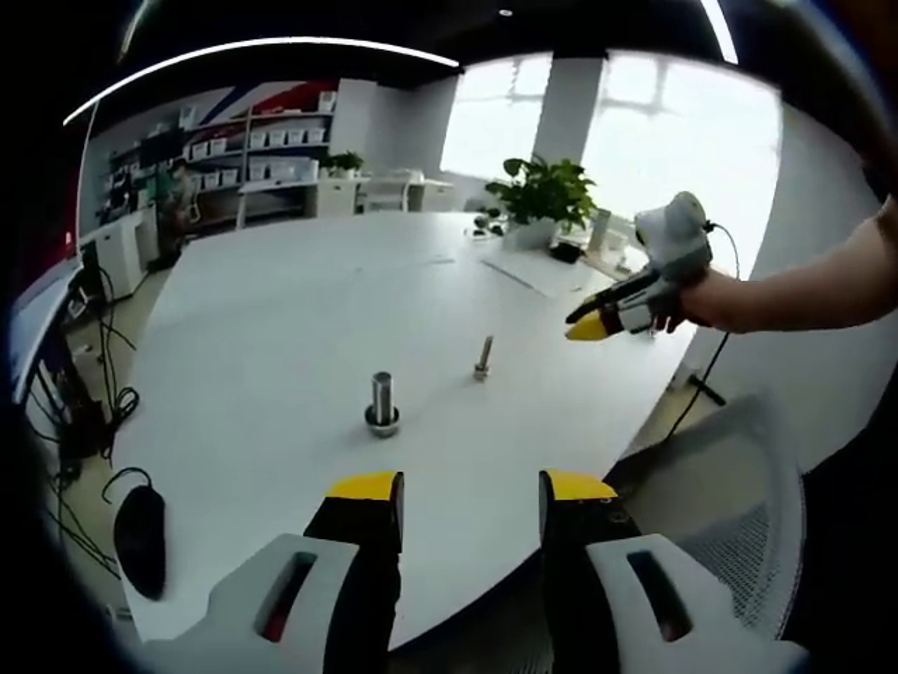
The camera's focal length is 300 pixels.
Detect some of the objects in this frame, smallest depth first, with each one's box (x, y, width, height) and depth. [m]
- green potted plant: [476, 156, 120, 93], 0.928 m
- white cabinet: [309, 180, 49, 38], 2.522 m
- green potted plant: [320, 152, 43, 26], 2.707 m
- white cabinet: [410, 180, 45, 32], 3.070 m
- white storage bin: [250, 131, 18, 18], 3.076 m
- white storage bin: [268, 129, 18, 17], 3.270 m
- white storage bin: [248, 161, 20, 20], 3.400 m
- white storage bin: [288, 129, 18, 17], 3.448 m

